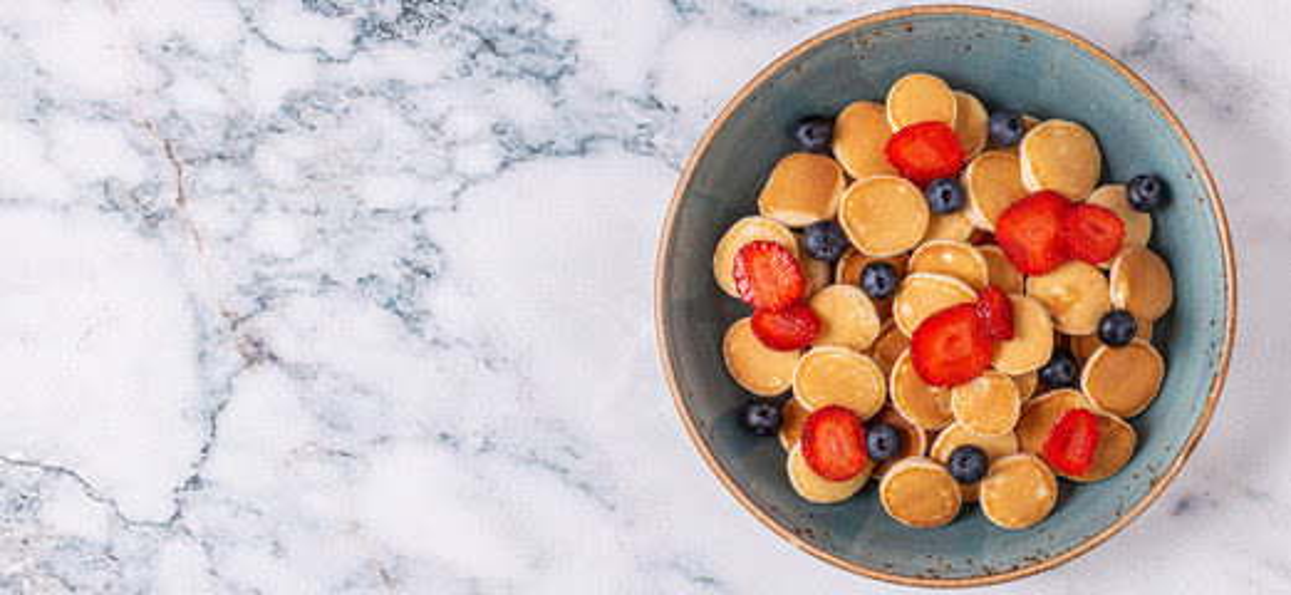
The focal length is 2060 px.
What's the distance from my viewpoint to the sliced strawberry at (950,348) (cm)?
Its depth is about 76.7 cm.
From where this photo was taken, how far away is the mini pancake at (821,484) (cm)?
Somewhere near 78.4 cm.
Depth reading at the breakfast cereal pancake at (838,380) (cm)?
The breakfast cereal pancake at (838,380) sits about 78.5 cm away.
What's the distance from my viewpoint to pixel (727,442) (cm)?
About 79.0 cm from the camera.
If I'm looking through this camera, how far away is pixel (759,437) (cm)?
The camera is 80.1 cm from pixel (759,437).
